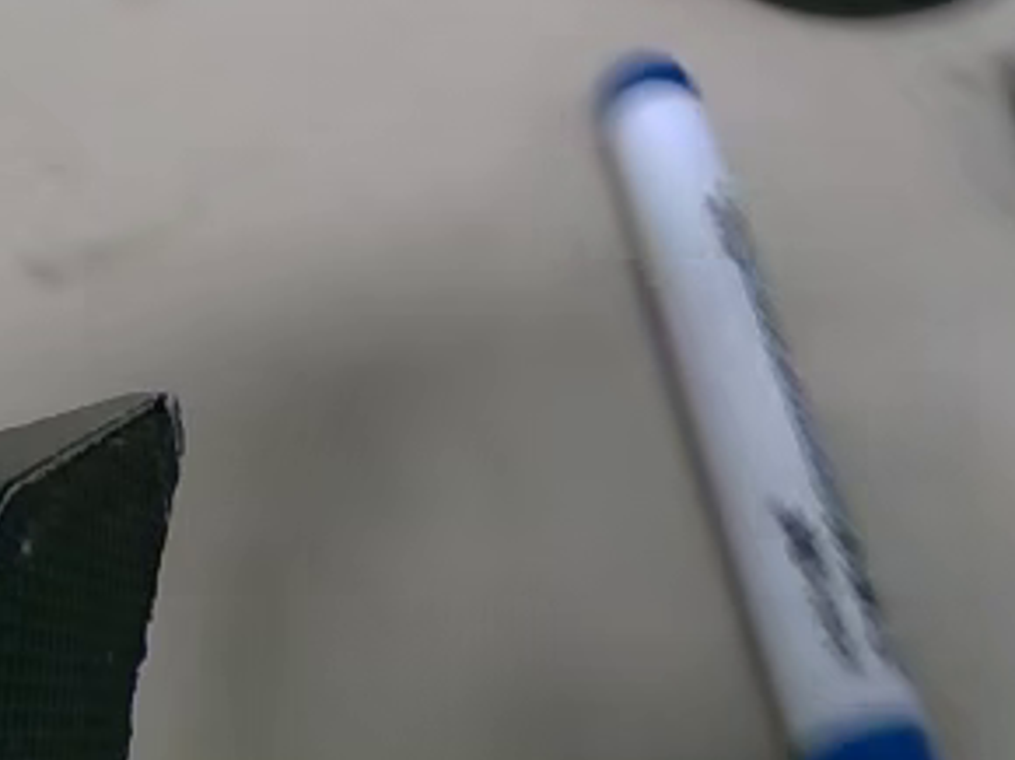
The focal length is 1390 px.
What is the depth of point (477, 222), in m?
0.18
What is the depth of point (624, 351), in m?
0.17
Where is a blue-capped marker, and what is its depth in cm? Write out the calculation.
Position in the image: (782, 565)
Edge pixels: (735, 593), (857, 550)
Span in the image = √((857 - 735)² + (593 - 550)²) = 129 px
Physical span ≈ 1.3 cm
Depth = focal length · physical span / span in the image = 1390 · 1.3 / 129 = 14.0 cm
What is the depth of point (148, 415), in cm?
9.8
